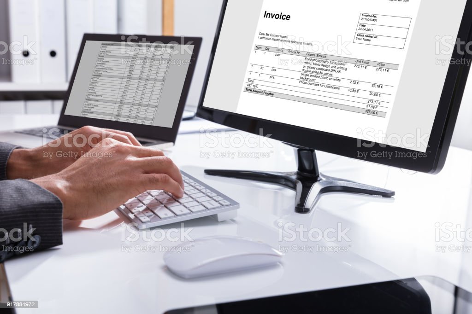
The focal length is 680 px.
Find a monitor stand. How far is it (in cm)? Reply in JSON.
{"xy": [305, 181], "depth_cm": 88.0}
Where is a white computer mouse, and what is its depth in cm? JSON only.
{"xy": [219, 256], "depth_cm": 62.0}
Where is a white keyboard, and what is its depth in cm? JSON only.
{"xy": [179, 208], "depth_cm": 74.2}
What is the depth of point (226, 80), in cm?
93.4
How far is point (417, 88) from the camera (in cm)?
75.2
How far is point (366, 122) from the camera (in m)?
0.787
